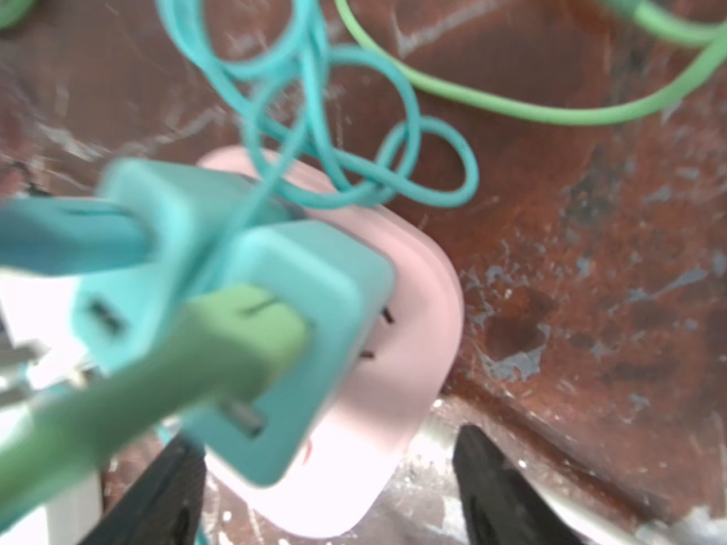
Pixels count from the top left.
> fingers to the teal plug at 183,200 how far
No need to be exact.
65 millimetres
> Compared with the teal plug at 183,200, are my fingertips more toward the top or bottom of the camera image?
bottom
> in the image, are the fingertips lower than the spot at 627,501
no
